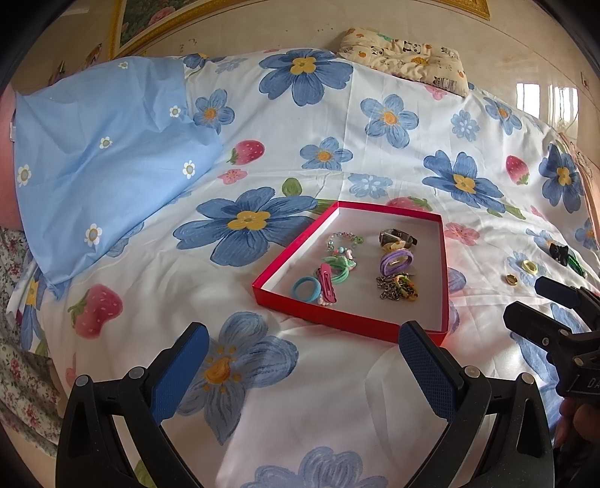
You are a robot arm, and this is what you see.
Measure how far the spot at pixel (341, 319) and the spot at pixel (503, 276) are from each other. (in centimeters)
about 28.2 centimeters
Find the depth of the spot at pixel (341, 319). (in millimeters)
about 215 millimeters
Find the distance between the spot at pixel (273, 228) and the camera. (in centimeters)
about 40.7 centimeters
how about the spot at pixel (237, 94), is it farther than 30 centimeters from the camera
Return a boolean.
true
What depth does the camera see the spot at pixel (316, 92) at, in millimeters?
about 543 millimeters
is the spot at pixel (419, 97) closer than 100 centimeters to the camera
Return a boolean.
true
